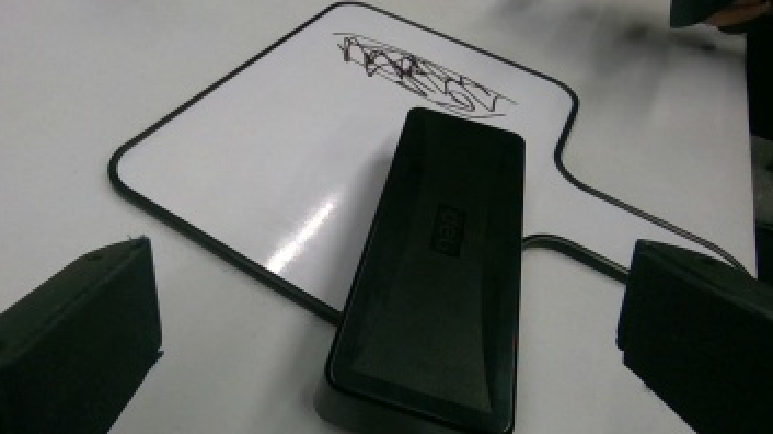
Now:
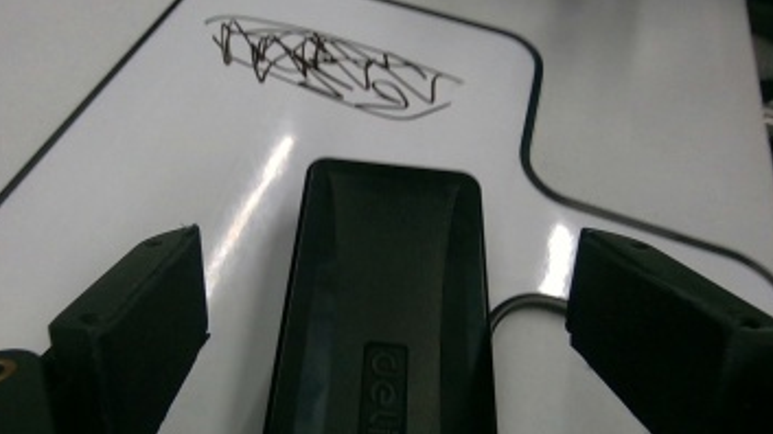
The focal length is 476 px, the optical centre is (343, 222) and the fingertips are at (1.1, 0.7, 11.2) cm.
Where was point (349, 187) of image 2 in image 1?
[436, 124]
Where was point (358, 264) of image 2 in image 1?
[437, 164]
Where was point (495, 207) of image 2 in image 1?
[533, 180]
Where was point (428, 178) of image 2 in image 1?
[490, 131]
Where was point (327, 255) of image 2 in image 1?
[418, 155]
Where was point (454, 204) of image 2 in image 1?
[505, 149]
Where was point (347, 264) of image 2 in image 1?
[430, 162]
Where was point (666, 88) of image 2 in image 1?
[674, 137]
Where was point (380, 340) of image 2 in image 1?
[448, 204]
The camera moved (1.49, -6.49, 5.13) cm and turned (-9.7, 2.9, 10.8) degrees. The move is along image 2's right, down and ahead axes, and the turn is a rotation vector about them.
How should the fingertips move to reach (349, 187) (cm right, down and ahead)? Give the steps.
Same point in image 1: (436, 124)
Lens distortion: small
With the camera's turn undone = (436, 124) rotated by (9.7, -2.9, -10.8) degrees = (387, 23)
Disparity in y = 23 - 187 = -164 px
Pixels from centre = 23 - 222 = -199 px
Depth = (focal length * move down - pixels from centre * move ahead) / disparity = (476 * (-6.49) - (-199) * 5.13) / (-164) = (-3089.24 - (-1020.87)) / (-164) = -2068.37 / (-164) = 12.6 cm
Right of the camera = (x - centre x) * depth / focal length = (349 - 343) * 12.6 / 476 = 0.2 cm
Down from the camera = (y - centre y) * depth / focal length = (187 - 222) * 12.6 / 476 = -0.9 cm
Offset = (right, down, depth) - fingertips = (0.2, -0.9, 12.6) - (1.1, 0.7, 11.2) = (-0.9, -1.6, 1.4) cm
Between the fingers? no
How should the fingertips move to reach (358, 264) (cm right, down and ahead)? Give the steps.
Same point in image 1: (437, 164)
Lens distortion: small
With the camera's turn undone = (437, 164) rotated by (9.7, -2.9, -10.8) degrees = (395, 66)
Disparity in y = 66 - 264 = -198 px
Pixels from centre = 66 - 222 = -156 px
Depth = (focal length * move down - pixels from centre * move ahead) / disparity = (476 * (-6.49) - (-156) * 5.13) / (-198) = (-3089.24 - (-800.28)) / (-198) = -2288.96 / (-198) = 11.6 cm
Right of the camera = (x - centre x) * depth / focal length = (358 - 343) * 11.6 / 476 = 0.4 cm
Down from the camera = (y - centre y) * depth / focal length = (264 - 222) * 11.6 / 476 = 1.0 cm
Offset = (right, down, depth) - fingertips = (0.4, 1.0, 11.6) - (1.1, 0.7, 11.2) = (-0.7, 0.3, 0.4) cm
Between the fingers? yes
